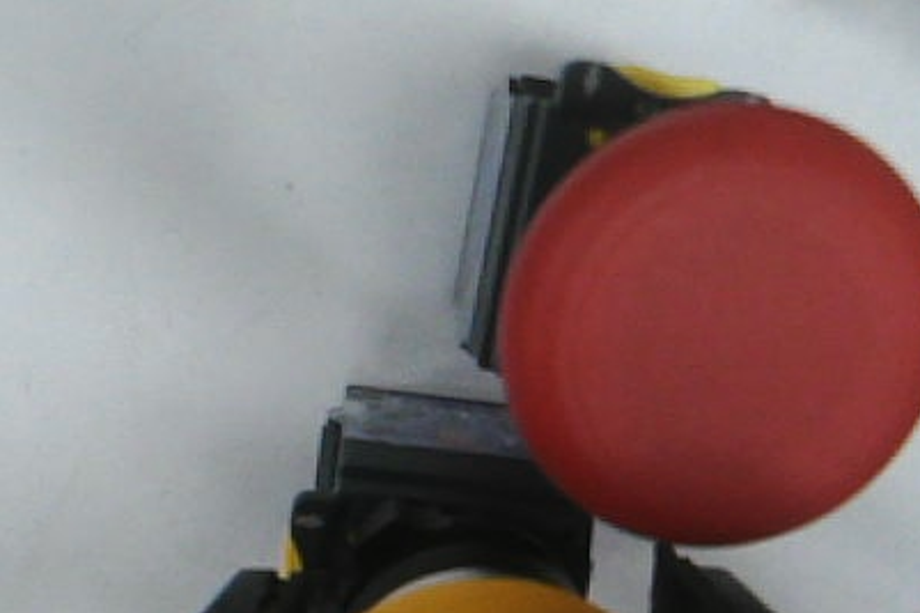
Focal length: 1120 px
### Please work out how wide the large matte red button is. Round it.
Approximately 4 cm.

